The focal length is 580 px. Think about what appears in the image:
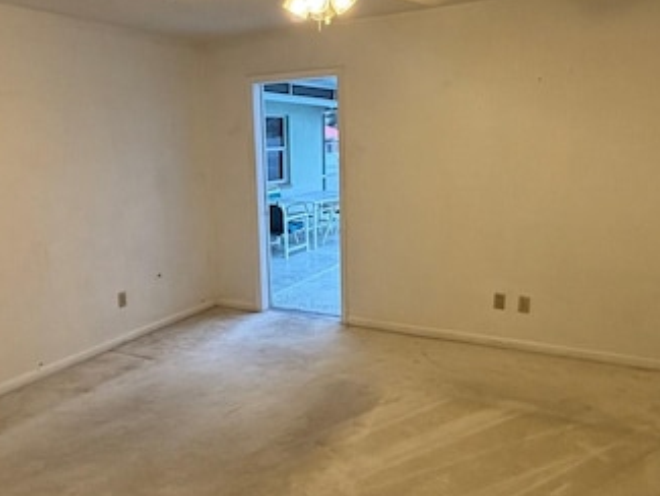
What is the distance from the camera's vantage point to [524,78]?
3.80 m

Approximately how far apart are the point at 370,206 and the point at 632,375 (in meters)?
2.05

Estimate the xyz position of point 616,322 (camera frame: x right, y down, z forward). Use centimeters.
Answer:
(183, 47, 382)

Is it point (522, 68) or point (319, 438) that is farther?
point (522, 68)

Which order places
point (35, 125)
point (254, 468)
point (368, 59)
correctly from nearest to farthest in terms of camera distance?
point (254, 468) < point (35, 125) < point (368, 59)

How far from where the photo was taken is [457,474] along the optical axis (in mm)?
2629

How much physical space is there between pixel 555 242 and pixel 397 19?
1883mm

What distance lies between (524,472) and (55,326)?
299 cm

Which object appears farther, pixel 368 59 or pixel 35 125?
pixel 368 59

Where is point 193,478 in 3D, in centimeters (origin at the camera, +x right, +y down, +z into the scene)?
(-62, 103, 260)

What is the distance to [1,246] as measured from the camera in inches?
136

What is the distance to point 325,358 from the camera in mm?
3990

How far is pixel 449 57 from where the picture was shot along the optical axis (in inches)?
157

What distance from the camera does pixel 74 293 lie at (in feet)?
13.0

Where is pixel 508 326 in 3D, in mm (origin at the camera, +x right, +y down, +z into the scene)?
(1244, 546, 4146)

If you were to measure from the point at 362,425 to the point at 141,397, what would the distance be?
1342mm

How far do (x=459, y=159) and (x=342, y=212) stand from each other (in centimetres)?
98

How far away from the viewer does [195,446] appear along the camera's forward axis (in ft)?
9.45

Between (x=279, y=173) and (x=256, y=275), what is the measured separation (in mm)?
4983

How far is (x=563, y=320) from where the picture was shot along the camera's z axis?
3.97 meters

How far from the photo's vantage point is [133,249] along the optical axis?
4.40 meters

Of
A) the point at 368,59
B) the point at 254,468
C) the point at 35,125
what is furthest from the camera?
the point at 368,59
